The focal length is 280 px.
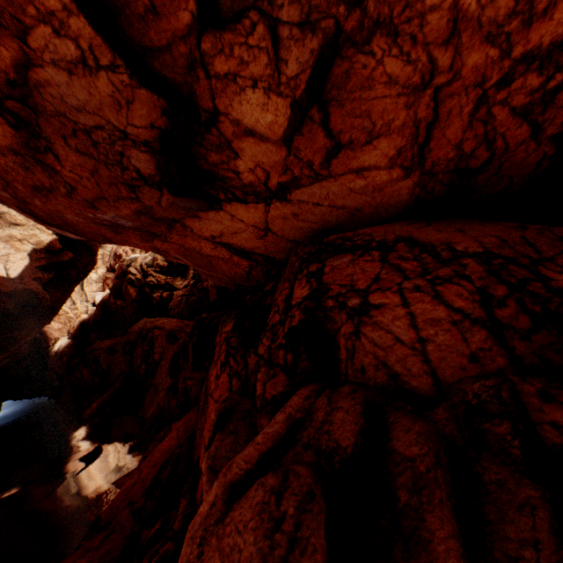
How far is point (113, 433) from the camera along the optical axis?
22.0 metres

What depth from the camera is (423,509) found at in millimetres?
2482

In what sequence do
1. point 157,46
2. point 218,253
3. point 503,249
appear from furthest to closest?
point 218,253 → point 157,46 → point 503,249

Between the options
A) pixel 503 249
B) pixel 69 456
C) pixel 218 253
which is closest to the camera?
pixel 503 249

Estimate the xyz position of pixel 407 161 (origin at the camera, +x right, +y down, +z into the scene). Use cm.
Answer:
(268, -255, 598)

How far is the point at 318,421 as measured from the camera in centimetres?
350

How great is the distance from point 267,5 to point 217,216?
542 centimetres

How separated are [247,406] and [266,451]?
7.59ft

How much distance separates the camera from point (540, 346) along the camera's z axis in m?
3.88

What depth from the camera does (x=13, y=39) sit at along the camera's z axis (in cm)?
498

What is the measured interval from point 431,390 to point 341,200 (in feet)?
16.0

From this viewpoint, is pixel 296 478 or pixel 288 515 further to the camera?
pixel 296 478

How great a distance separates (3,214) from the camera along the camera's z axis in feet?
70.0

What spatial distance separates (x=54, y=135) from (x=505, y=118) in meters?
9.91

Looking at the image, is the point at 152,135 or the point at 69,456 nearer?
the point at 152,135

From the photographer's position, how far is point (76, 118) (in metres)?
6.33

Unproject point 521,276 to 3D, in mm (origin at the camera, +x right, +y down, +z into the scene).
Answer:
(3666, -74, 4305)

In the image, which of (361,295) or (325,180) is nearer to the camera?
(361,295)

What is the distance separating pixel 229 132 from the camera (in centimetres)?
617

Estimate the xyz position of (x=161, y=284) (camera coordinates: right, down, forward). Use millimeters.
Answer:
(-16929, 434, 39688)

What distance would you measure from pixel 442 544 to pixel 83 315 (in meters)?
51.0

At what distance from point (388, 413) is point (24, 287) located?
2704 cm

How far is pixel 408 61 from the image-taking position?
453cm
